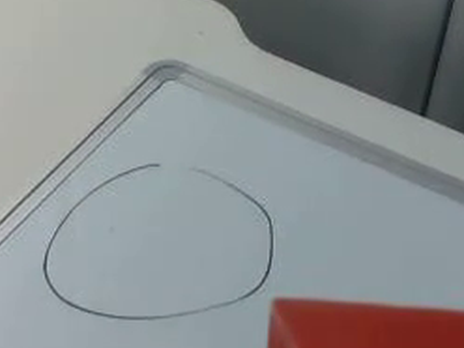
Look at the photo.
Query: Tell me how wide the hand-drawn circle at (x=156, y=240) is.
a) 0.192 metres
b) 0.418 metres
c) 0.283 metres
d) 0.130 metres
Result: d) 0.130 metres
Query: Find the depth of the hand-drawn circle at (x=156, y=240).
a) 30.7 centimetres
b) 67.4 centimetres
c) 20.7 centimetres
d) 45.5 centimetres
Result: b) 67.4 centimetres
